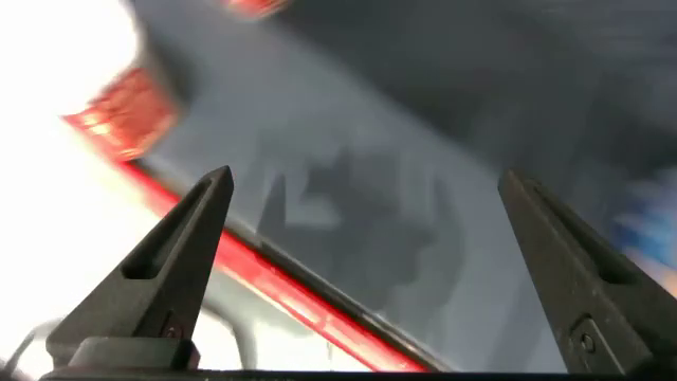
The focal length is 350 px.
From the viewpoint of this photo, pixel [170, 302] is 0.080 m away.
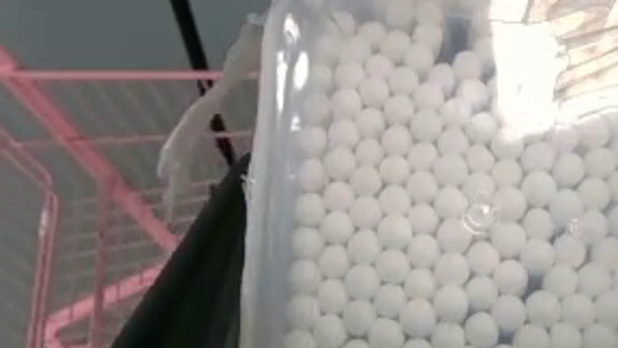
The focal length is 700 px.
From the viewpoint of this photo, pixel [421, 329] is 0.101 m away.
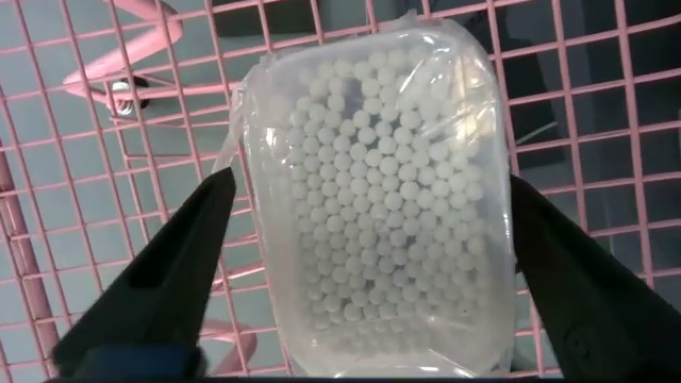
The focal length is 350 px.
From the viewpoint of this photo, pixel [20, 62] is 0.752 m away.
